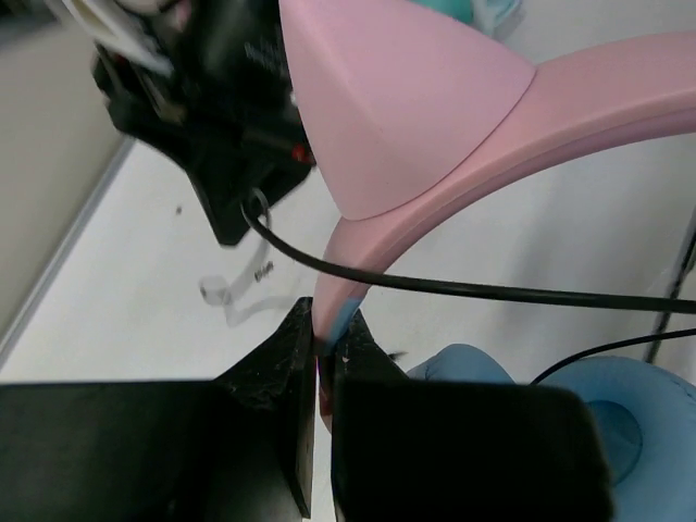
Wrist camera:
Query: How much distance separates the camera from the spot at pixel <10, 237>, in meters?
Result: 0.582 m
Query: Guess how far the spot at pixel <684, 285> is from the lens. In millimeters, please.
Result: 374 mm
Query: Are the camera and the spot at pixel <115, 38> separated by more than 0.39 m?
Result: no
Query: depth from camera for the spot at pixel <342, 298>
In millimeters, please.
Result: 103 mm
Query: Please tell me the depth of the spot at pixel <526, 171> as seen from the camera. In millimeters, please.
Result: 80 mm
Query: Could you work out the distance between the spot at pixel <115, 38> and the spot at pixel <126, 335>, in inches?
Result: 17.9 in
